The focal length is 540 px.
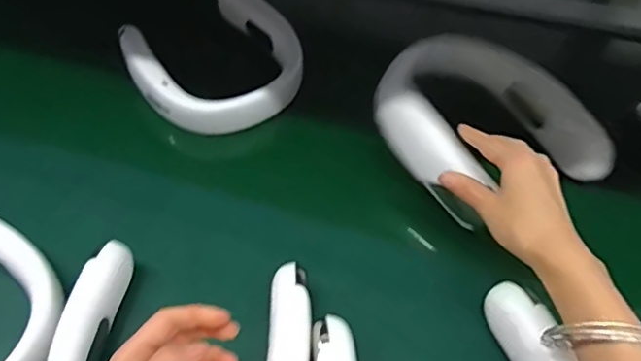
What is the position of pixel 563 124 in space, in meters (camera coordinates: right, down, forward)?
(0.238, -0.054, 0.586)

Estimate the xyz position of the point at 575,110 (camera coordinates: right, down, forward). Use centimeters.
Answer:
(24.6, -6.7, 57.8)

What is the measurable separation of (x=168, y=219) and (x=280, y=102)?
18.3cm

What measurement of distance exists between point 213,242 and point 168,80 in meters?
0.190

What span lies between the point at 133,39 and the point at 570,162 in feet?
1.616

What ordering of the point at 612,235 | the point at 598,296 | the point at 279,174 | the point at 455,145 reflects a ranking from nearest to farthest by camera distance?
the point at 598,296, the point at 455,145, the point at 279,174, the point at 612,235

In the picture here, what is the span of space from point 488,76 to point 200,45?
0.476m

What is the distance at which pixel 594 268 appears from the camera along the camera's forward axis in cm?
37.5

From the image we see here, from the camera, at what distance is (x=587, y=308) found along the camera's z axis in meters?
0.364

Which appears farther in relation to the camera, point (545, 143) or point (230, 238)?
point (545, 143)

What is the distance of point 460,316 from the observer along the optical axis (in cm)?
46.3

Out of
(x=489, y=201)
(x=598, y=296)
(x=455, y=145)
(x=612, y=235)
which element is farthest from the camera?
(x=612, y=235)

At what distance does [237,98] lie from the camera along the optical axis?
59.4 cm

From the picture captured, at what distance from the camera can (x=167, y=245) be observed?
532 millimetres

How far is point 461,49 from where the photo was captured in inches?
23.93

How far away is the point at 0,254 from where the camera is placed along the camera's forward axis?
43.3cm

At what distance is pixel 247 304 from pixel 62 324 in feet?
0.547

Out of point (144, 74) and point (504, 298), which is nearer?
point (504, 298)

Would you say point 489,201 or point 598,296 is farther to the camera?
point 489,201

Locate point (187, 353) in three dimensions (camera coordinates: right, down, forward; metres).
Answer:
(-0.079, 0.103, 0.308)

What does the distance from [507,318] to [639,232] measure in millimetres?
318

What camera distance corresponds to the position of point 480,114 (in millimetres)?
663

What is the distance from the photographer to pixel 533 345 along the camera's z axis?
419 mm
